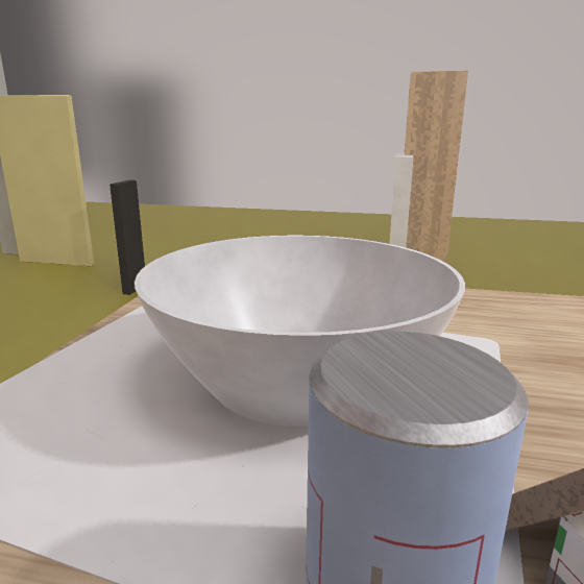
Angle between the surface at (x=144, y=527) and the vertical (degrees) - 90°
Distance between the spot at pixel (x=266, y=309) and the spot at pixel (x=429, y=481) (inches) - 12.6 in
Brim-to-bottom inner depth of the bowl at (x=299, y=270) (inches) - 3.3 in
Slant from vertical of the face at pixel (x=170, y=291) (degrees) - 24°
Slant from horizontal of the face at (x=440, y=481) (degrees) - 90°
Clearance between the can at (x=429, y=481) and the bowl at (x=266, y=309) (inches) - 1.7 in
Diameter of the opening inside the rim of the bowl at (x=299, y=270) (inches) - 8.9 in
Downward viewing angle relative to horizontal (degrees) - 19°
